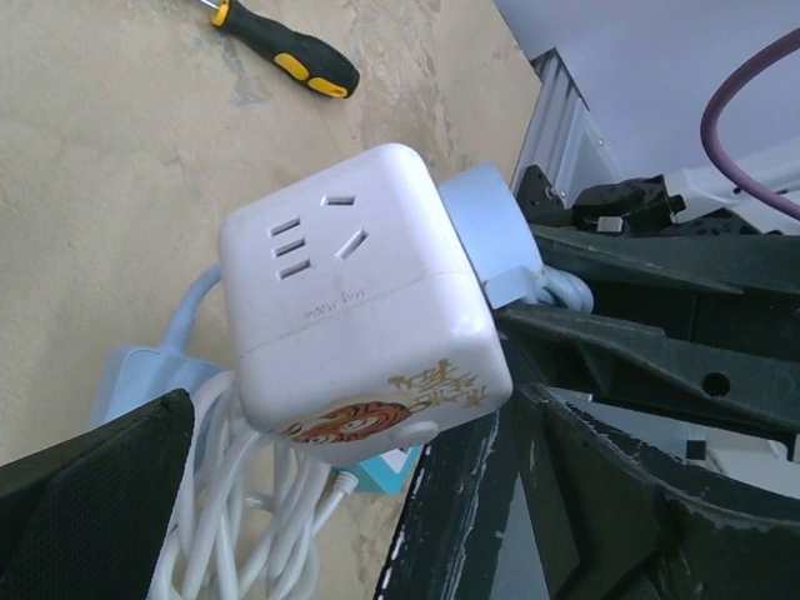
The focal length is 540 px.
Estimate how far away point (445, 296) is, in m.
0.119
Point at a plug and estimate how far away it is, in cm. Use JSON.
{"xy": [370, 359], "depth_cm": 11.8}
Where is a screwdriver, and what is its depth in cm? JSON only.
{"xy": [311, 61], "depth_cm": 34.2}
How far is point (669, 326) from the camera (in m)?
0.184
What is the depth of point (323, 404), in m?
0.120
